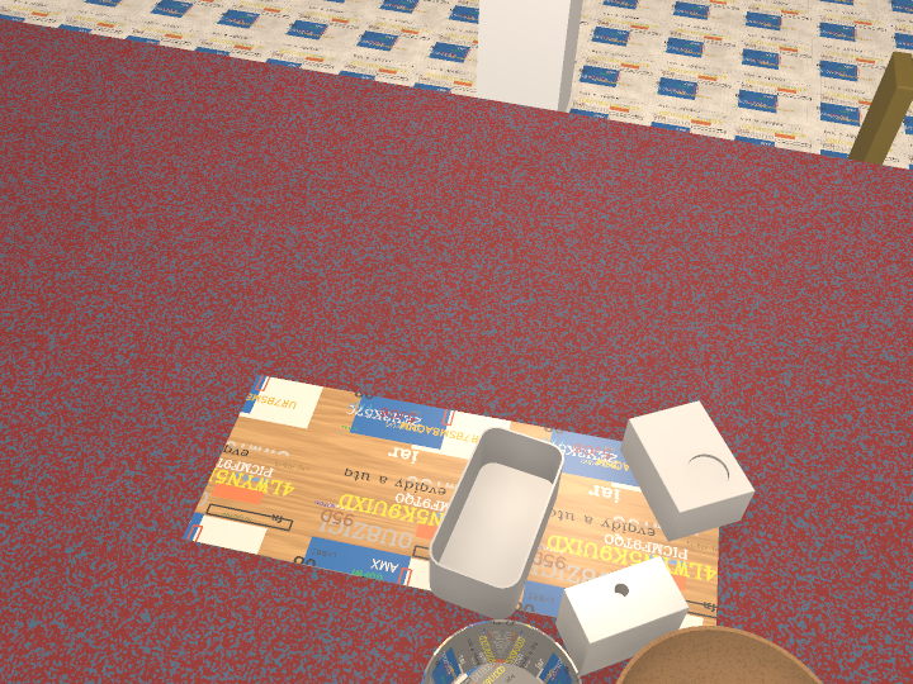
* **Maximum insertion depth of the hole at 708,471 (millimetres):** 4
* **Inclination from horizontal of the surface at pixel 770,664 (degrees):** 57
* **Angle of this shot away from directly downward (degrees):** 41
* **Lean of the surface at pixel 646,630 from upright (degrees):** 1
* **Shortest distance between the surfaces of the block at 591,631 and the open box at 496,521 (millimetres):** 37
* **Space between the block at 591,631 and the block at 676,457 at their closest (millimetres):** 58
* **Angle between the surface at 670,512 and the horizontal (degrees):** 90
